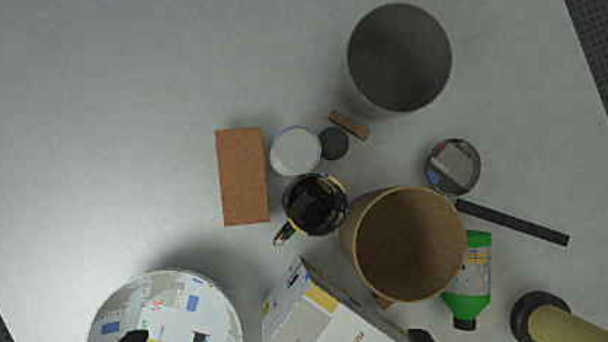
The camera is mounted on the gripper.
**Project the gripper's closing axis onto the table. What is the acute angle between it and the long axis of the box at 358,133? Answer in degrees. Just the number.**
30

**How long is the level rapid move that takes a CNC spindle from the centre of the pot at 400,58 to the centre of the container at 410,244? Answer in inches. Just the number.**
8.5

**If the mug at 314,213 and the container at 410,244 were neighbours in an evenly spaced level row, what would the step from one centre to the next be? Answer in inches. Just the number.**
4.3

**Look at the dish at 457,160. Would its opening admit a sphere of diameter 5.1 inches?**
no

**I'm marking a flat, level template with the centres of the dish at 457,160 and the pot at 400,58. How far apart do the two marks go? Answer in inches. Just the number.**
6.6

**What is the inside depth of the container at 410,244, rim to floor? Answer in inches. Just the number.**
4.8

